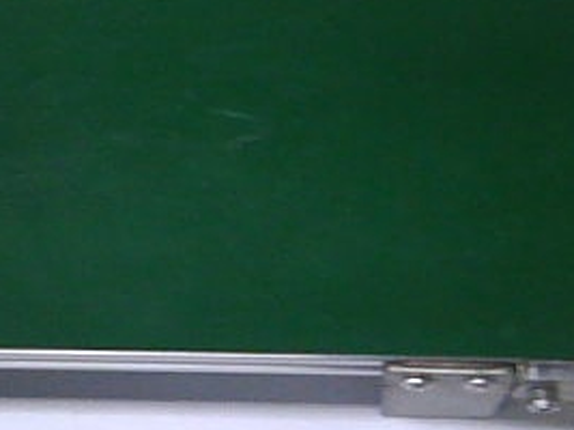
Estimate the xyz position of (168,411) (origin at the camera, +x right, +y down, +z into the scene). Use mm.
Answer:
(-38, 63, 336)

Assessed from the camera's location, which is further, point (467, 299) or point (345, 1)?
point (345, 1)

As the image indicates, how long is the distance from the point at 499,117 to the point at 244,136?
69mm

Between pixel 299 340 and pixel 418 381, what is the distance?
3.2 centimetres

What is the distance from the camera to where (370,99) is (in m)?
0.291

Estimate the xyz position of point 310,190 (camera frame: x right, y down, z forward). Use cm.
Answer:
(0.6, -0.7, 28.4)

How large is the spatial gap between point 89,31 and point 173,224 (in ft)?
0.212

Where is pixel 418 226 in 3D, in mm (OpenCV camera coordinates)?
(34, 3, 279)

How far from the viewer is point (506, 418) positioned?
0.330 m

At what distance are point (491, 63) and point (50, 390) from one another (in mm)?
158

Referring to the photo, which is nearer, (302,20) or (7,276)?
(7,276)

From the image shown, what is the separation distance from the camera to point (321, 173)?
0.285 metres

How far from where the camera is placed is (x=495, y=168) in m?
0.283

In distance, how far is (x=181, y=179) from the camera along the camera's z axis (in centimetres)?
28.6

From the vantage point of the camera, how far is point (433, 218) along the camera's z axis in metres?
0.279

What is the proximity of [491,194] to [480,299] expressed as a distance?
2.9 cm

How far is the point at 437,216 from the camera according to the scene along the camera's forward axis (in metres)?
0.279

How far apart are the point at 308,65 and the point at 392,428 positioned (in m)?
0.117

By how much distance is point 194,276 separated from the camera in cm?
27.7

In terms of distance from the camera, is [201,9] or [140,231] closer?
[140,231]

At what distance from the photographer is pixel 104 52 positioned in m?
0.300
